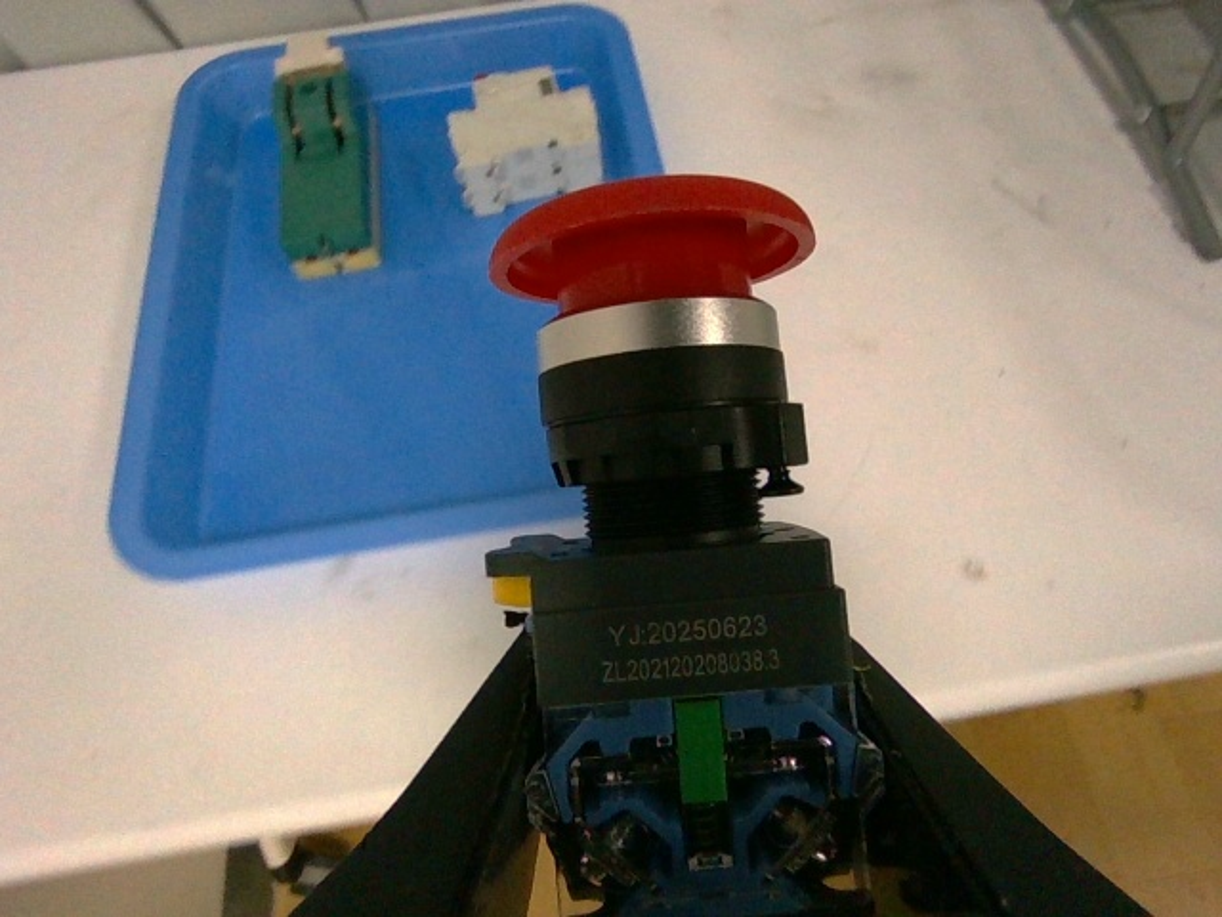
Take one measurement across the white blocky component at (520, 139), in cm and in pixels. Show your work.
Actual size ≈ 7.3 cm
Opposite edges: (453, 150), (599, 128)
Size in pixels = √((599 − 453)² + (150 − 128)²) = 148 px
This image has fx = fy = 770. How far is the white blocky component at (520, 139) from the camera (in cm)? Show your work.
Depth = focal length × actual size ÷ size in pixels = 770 × 7.3 ÷ 148 = 38.0 cm
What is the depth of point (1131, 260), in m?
0.386
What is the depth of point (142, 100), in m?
0.463
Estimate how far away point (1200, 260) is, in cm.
38.4
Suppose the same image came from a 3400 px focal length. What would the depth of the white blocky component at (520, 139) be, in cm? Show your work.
Depth = focal length × actual size ÷ size in pixels = 3400 × 7.3 ÷ 148 = 167.7 cm
